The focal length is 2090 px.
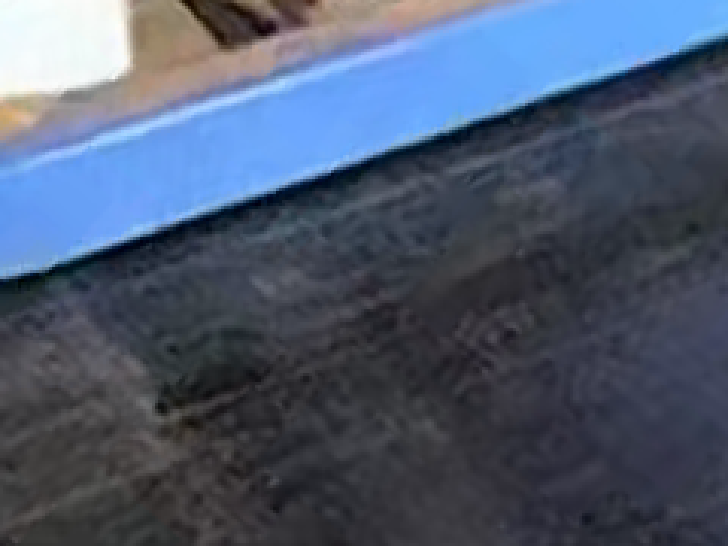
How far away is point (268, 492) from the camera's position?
0.776 m

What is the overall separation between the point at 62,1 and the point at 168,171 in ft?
0.264

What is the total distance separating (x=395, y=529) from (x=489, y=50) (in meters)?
0.245

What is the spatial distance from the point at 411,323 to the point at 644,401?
0.318 ft

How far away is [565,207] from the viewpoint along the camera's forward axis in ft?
2.901

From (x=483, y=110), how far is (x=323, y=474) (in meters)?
0.207

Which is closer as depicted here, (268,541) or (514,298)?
(268,541)

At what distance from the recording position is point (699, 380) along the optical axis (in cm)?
81.9

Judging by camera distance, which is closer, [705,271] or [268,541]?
[268,541]

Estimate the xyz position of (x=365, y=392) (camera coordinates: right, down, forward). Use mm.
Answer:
(1, 46, 804)

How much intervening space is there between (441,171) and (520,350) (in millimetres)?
101

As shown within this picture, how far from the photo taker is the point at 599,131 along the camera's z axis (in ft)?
3.018

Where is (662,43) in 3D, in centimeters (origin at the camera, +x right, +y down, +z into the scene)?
(13.7, -10.5, 95.4)

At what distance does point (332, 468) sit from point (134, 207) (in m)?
0.145

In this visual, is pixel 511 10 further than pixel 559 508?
Yes

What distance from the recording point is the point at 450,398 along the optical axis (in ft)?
2.631

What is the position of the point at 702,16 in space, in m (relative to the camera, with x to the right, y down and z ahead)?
(0.156, -0.119, 0.957)

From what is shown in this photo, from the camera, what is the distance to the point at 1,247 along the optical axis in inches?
32.93

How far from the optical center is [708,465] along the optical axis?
0.787 m

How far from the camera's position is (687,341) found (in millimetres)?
834

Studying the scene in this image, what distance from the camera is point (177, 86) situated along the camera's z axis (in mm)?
854
